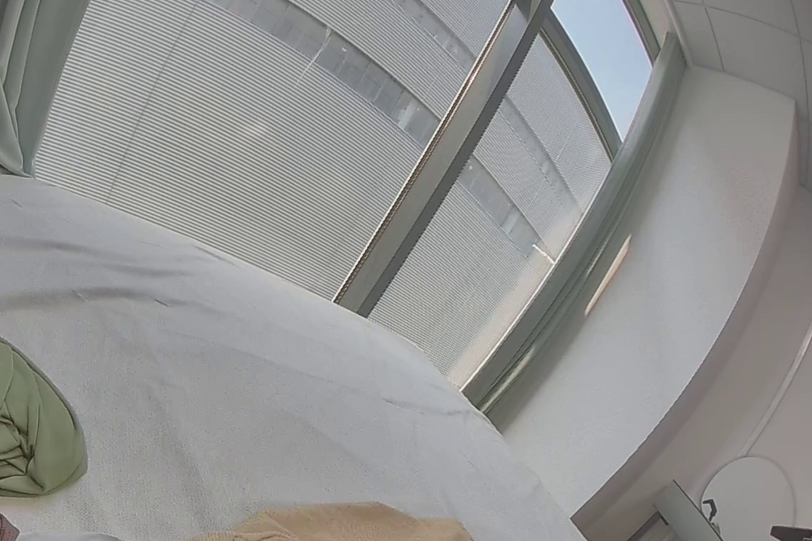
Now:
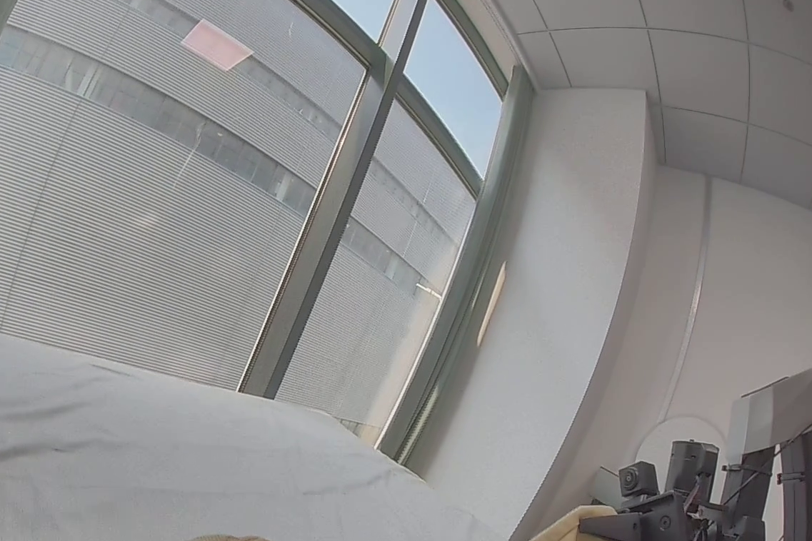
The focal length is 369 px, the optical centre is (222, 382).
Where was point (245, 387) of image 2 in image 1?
[340, 300]
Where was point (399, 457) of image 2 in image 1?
[482, 405]
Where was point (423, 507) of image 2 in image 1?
[495, 454]
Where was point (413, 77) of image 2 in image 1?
[560, 15]
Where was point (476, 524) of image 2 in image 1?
[541, 488]
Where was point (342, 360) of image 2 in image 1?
[443, 295]
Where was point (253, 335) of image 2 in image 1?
[357, 250]
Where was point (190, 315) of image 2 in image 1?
[297, 217]
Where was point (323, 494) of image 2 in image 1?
[403, 408]
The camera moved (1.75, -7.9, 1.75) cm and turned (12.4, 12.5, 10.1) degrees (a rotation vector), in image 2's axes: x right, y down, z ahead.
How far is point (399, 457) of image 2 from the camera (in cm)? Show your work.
Same point in image 1: (482, 405)
Lens distortion: too large to triangulate
Estimated depth ~ 195.3 cm
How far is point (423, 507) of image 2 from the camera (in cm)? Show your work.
Same point in image 1: (495, 454)
Lens distortion: too large to triangulate
Estimated depth ~ 93.3 cm
